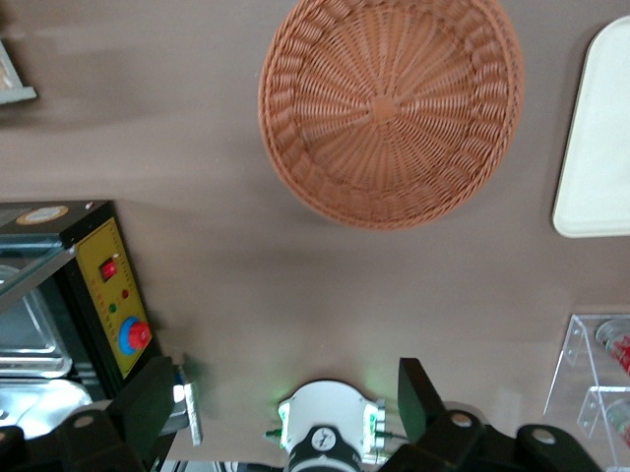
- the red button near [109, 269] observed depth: 54.7 cm
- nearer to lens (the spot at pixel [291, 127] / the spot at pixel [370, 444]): the spot at pixel [291, 127]
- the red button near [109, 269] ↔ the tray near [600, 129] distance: 67.9 cm
